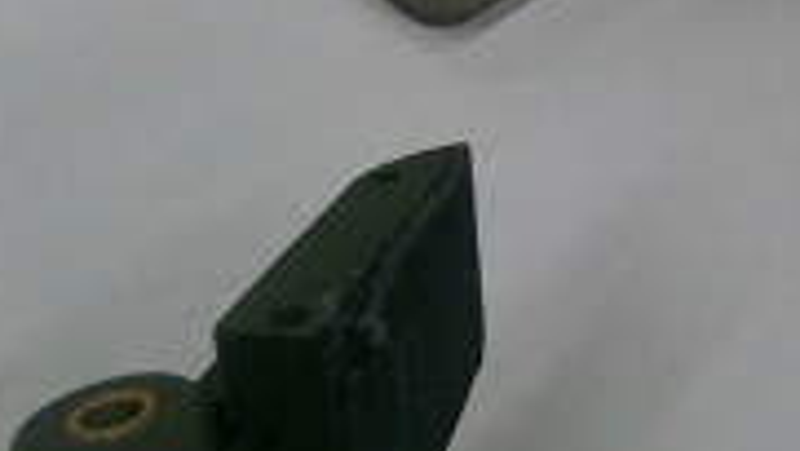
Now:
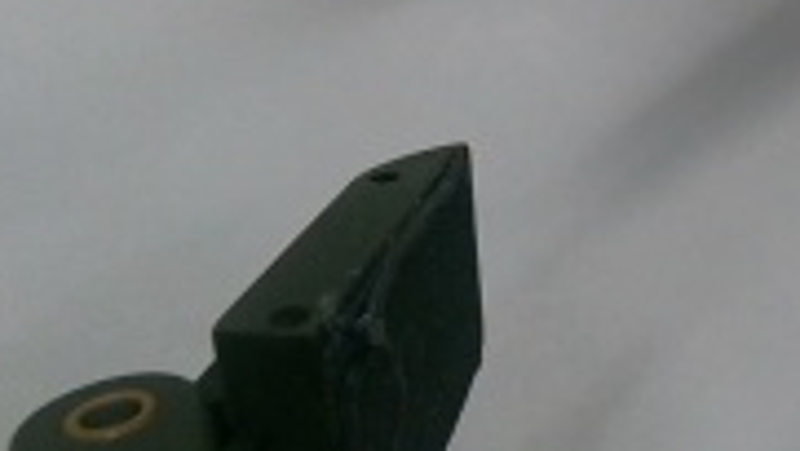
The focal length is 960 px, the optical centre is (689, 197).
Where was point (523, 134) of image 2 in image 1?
[443, 81]
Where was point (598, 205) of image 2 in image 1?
[528, 155]
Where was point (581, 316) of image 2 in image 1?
[511, 276]
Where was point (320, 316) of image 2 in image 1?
on the gripper
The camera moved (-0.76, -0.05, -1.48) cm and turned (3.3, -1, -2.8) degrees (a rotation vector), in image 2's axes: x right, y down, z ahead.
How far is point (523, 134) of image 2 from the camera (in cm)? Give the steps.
Match in image 1: (443, 81)
Lens distortion: small
Without the rotation = (443, 81) rotated by (-3.3, 1, 2.8) degrees = (467, 126)
Disparity in x = 467 - 523 = -56 px
Pixels from centre = 467 - 689 = -222 px
Depth = (focal length * move right - pixels from centre * move ahead) / disparity = (960 * (-0.76) - (-222) * (-1.48)) / (-56) = (-729.6 - 328.56) / (-56) = -1058.16 / (-56) = 18.9 cm
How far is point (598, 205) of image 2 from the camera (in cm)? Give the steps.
Match in image 1: (528, 155)
Lens distortion: small
Without the rotation = (528, 155) rotated by (-3.3, 1, 2.8) degrees = (546, 203)
Disparity in x = 546 - 598 = -52 px
Pixels from centre = 546 - 689 = -143 px
Depth = (focal length * move right - pixels from centre * move ahead) / disparity = (960 * (-0.76) - (-143) * (-1.48)) / (-52) = (-729.6 - 211.64) / (-52) = -941.24 / (-52) = 18.1 cm
